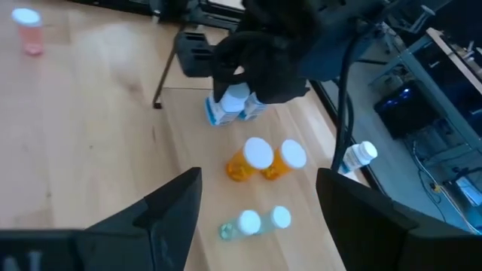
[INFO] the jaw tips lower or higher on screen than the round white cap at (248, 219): higher
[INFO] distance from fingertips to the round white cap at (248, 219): 0.180 meters
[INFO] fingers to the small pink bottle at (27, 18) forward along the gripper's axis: 0.254 meters
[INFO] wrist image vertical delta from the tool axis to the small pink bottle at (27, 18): up: 0.086 meters
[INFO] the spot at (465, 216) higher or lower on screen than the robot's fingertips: lower
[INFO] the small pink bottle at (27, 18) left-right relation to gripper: left
